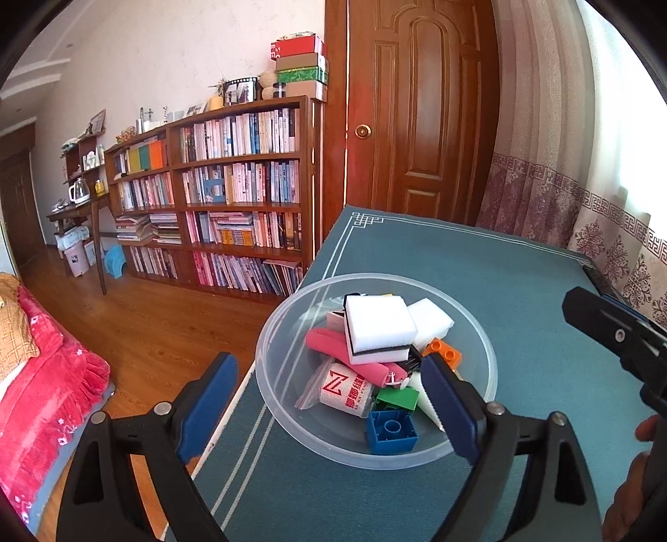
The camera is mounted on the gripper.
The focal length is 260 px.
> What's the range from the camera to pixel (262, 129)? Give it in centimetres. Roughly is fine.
101 cm.
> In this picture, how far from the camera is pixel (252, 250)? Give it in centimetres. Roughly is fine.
133 cm.
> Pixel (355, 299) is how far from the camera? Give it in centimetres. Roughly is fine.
21 cm.
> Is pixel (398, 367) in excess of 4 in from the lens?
Yes.
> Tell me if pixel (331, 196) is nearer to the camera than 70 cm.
No.
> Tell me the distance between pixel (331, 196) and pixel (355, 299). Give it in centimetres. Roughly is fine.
115 cm.
